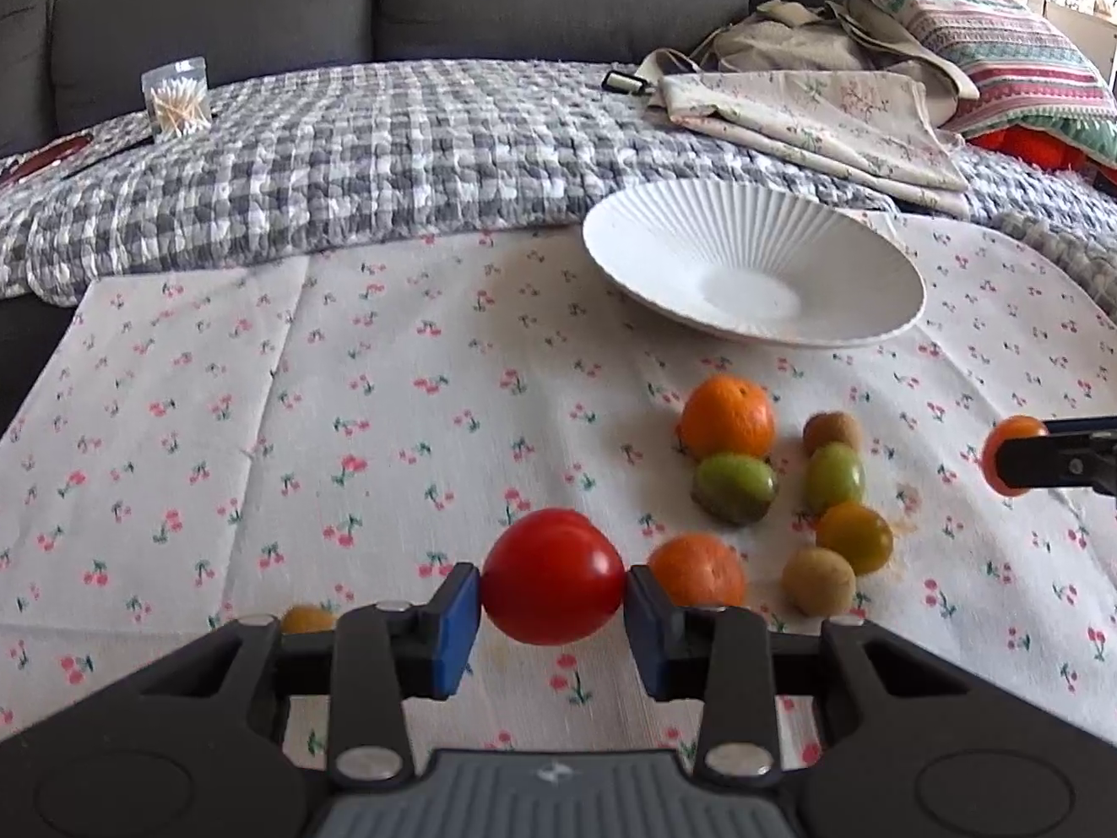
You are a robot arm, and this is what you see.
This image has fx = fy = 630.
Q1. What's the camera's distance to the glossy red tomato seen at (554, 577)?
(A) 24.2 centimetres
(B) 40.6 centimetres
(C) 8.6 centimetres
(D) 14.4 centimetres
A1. (D)

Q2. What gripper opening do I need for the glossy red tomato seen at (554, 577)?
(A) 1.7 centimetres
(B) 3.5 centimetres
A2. (B)

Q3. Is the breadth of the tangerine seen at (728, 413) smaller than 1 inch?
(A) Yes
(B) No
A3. (B)

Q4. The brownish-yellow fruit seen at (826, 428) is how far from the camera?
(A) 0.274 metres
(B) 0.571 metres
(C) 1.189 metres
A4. (A)

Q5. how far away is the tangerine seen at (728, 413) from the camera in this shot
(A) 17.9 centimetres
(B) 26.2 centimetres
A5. (B)

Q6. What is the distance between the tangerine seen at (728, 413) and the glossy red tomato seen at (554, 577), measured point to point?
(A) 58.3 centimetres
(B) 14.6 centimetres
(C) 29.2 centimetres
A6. (B)

